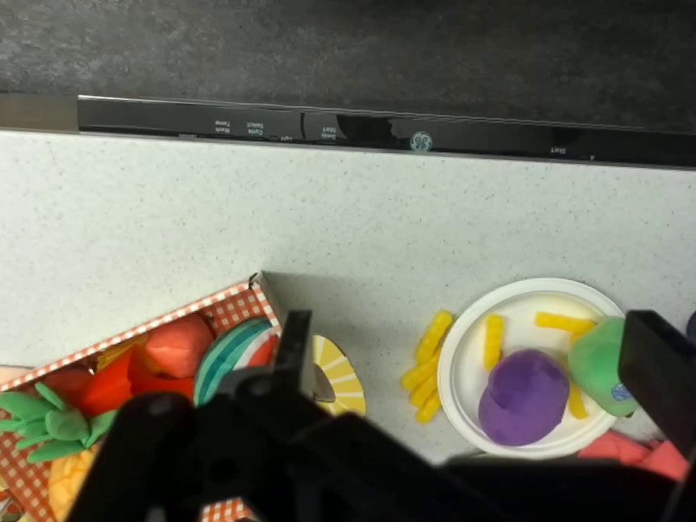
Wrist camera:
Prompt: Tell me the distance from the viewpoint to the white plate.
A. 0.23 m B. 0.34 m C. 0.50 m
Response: C

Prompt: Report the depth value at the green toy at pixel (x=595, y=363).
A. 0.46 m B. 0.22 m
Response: A

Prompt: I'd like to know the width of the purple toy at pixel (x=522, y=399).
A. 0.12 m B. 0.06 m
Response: B

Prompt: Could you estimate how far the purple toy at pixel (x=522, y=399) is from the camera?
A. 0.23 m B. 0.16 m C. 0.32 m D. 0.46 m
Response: D

